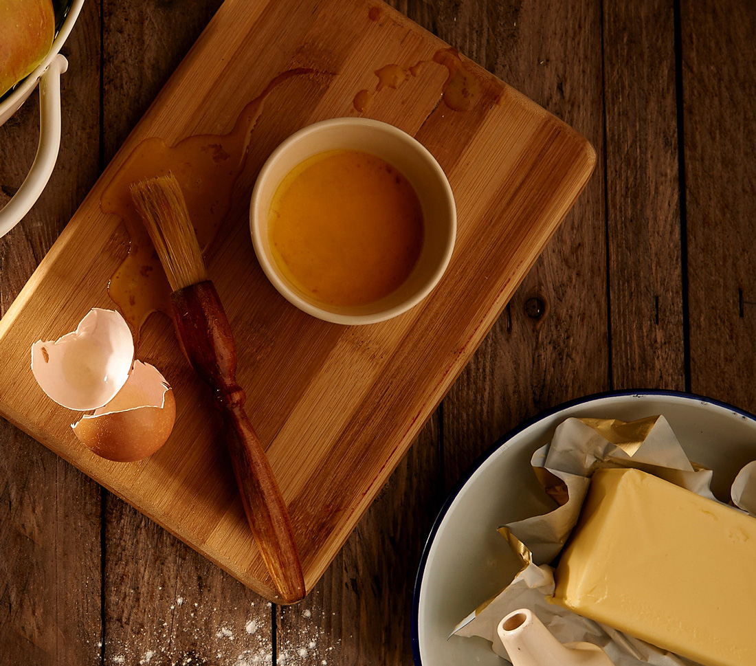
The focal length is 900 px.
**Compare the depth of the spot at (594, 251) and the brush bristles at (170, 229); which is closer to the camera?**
The brush bristles at (170, 229).

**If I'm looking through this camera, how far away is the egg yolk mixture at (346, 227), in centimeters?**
40.1 centimeters.

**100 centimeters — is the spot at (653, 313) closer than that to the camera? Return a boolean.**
True

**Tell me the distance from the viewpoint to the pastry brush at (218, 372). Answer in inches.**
15.4 inches.

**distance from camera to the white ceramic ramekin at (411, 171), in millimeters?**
399 millimeters.

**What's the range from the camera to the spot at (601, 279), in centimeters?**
45.4 centimeters.

